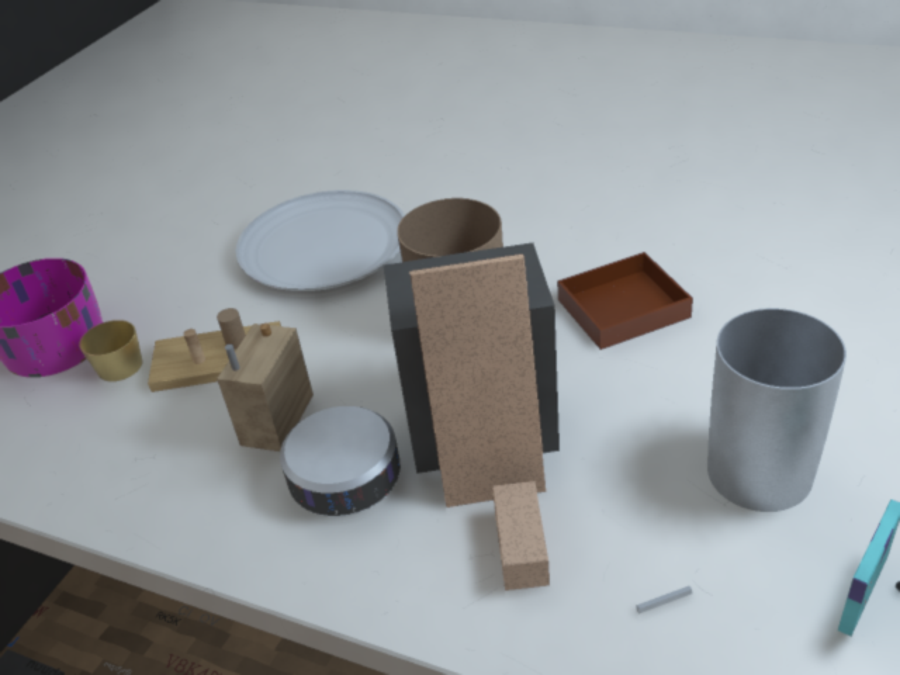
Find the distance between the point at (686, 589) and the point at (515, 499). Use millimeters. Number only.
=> 124
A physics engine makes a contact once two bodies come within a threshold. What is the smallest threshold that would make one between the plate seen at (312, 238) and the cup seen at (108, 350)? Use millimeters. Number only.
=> 121
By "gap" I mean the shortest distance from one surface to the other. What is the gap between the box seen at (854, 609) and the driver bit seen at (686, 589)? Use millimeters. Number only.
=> 86
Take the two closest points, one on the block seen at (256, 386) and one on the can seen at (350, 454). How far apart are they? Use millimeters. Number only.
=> 16
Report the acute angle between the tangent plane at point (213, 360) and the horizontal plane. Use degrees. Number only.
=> 1
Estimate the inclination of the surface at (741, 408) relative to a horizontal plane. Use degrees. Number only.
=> 90
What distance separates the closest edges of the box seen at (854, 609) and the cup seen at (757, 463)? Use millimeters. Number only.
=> 54
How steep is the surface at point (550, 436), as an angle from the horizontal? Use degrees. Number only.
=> 90
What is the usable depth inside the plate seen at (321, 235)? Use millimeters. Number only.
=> 12
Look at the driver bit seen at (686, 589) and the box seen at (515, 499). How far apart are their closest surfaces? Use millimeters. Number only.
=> 56
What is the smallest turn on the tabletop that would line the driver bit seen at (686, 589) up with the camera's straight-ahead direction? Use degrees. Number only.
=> 76
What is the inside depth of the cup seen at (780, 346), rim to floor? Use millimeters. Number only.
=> 109
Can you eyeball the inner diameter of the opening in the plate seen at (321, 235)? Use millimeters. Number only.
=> 165
